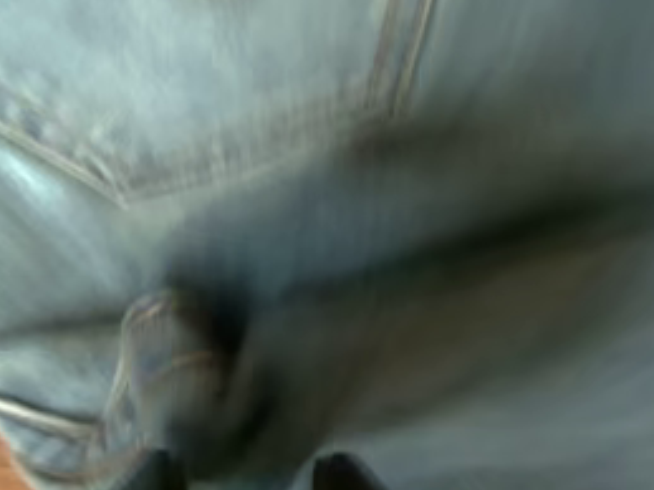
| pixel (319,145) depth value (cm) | 20.9 |
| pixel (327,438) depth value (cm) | 23.1 |
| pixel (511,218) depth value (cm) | 20.8 |
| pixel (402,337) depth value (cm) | 22.0 |
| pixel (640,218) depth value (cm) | 20.3 |
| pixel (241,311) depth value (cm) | 22.5 |
